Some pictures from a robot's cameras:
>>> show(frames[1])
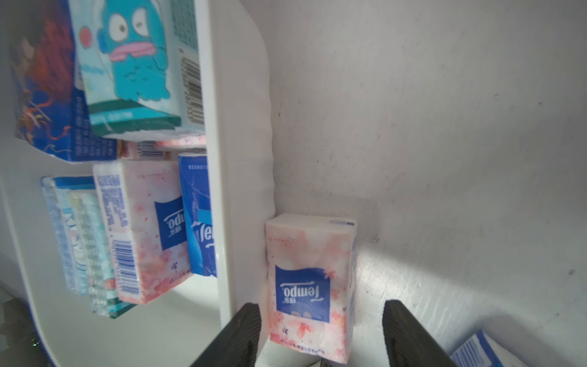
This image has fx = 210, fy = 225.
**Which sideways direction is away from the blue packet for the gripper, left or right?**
Right.

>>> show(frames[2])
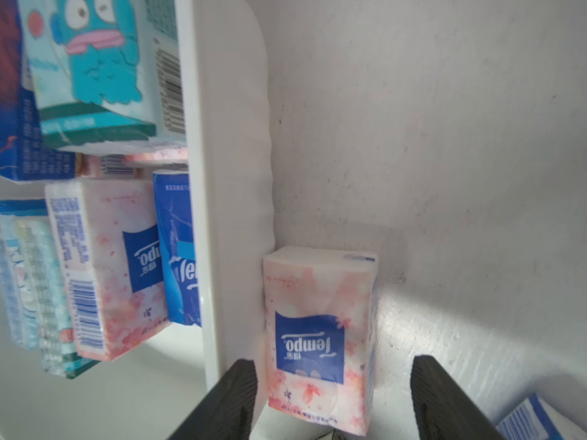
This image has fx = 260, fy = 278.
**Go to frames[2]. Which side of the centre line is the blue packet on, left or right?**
Left.

